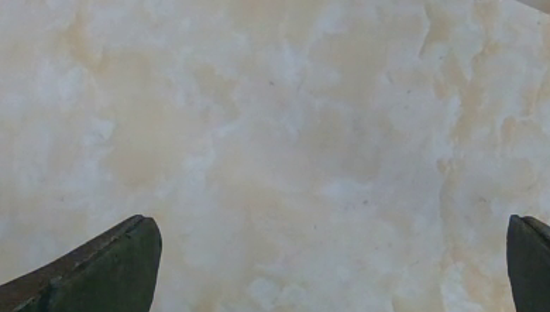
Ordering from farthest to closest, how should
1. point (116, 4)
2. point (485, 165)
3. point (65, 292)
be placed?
point (116, 4), point (485, 165), point (65, 292)

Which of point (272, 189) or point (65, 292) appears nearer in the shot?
point (65, 292)

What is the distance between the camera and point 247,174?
32.3 cm

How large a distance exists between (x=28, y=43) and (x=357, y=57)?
0.197 m

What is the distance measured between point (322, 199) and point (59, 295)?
8.52 inches

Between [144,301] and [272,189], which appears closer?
[144,301]

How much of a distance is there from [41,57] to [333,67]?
0.175 metres

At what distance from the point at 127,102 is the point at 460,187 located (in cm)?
18.7

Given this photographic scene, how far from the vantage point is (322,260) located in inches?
12.07

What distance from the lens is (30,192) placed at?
0.361 m

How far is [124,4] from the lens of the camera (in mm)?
357

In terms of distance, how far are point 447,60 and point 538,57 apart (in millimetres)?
43

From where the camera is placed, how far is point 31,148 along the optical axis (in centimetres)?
36.4

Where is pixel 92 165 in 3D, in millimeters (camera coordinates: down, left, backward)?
(6, 101, -351)

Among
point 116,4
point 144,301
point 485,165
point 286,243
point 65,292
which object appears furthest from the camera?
point 116,4

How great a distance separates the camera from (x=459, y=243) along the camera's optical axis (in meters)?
0.287

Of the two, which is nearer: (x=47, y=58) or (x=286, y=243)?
(x=286, y=243)

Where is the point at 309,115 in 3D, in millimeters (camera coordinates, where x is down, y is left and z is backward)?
(-21, -19, -317)

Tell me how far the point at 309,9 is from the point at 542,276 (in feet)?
0.754

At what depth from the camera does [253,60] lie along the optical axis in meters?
0.330

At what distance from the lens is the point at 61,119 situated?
0.360 m

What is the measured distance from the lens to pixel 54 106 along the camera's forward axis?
0.363m

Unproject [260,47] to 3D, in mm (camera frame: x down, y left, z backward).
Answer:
(-58, 7, -329)
